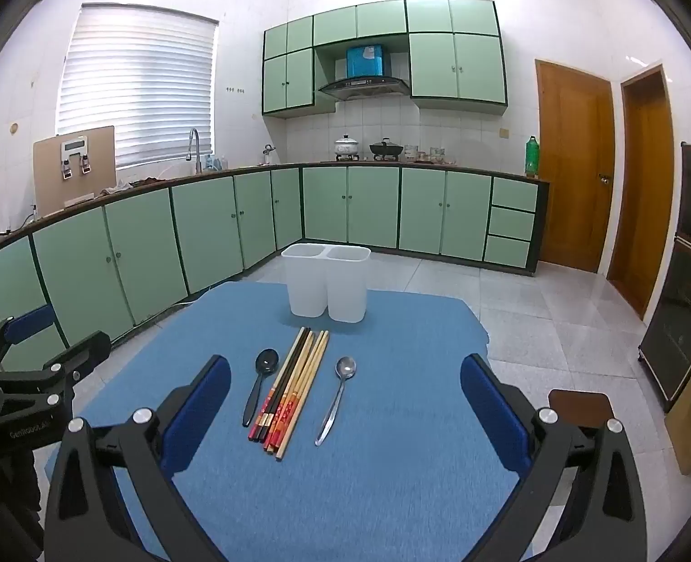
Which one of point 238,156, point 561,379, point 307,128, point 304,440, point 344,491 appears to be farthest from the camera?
point 307,128

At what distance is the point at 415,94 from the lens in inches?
71.34

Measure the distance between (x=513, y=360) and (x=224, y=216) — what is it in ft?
6.09

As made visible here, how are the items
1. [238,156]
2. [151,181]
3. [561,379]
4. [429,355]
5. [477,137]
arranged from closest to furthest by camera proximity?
[429,355] → [561,379] → [151,181] → [477,137] → [238,156]

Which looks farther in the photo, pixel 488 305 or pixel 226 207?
pixel 226 207

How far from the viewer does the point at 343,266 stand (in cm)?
44.8

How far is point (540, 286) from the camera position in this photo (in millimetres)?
1732

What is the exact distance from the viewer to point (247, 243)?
76.12 inches

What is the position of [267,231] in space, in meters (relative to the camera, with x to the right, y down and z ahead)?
(-0.618, -0.397, 2.139)

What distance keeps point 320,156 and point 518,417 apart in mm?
3095

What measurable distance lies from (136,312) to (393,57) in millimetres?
2983

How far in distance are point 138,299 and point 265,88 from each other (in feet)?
7.74

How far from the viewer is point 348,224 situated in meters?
2.43

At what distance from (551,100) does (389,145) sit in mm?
1684

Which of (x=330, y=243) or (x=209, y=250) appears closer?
(x=209, y=250)

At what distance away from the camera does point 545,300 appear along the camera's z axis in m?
1.55

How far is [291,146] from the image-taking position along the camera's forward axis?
2.89 metres

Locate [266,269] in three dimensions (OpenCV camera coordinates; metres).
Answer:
(-0.611, -0.091, 2.087)

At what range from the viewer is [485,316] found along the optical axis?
1.42 meters

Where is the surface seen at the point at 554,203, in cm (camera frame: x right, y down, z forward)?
(196.0, -72.6, 199.3)

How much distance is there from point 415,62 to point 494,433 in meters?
2.47

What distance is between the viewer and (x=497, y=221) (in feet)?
6.12

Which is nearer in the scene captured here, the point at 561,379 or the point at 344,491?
the point at 344,491
